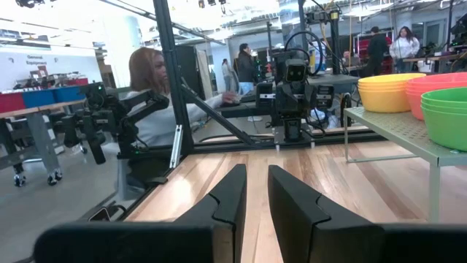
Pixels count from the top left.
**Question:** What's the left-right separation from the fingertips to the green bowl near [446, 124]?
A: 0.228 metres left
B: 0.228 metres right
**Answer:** B

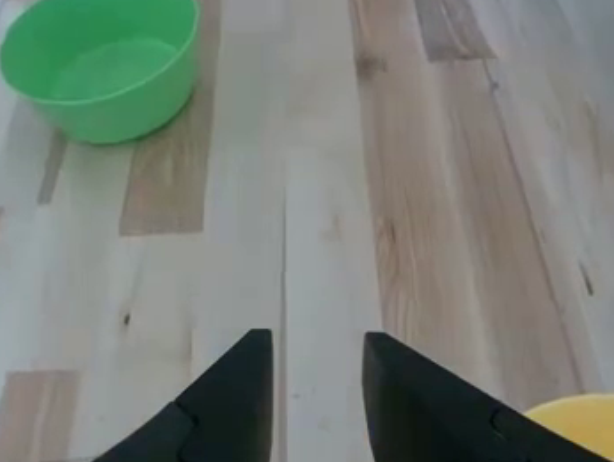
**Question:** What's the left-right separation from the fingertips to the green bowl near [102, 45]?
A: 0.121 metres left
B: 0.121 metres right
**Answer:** A

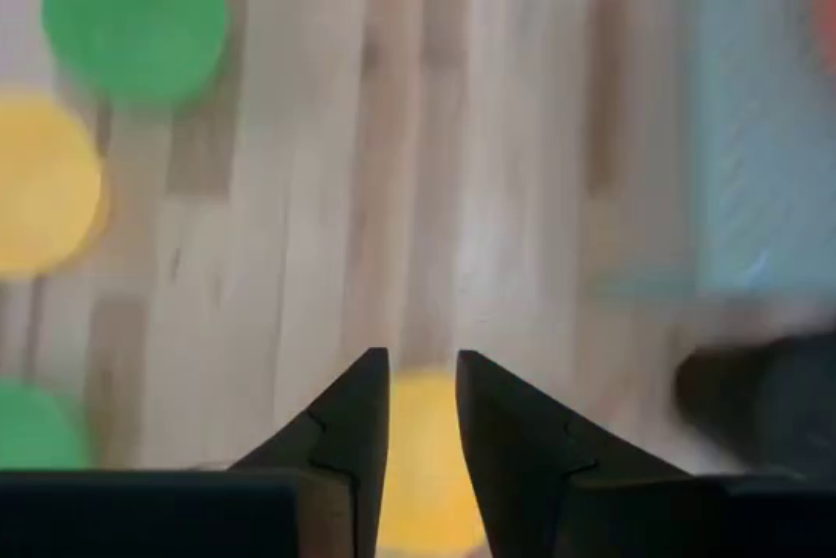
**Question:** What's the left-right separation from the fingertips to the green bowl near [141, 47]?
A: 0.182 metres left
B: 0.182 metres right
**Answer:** A

